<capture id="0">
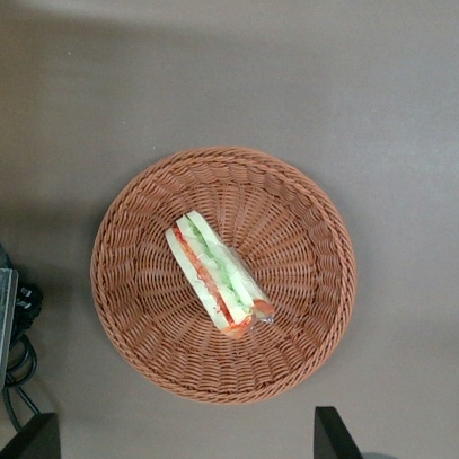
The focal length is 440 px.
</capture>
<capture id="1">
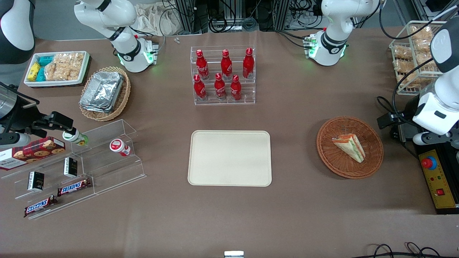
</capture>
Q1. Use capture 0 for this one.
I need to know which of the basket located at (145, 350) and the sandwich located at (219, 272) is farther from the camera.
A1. basket

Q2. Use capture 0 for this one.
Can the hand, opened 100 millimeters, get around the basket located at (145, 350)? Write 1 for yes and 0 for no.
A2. 0

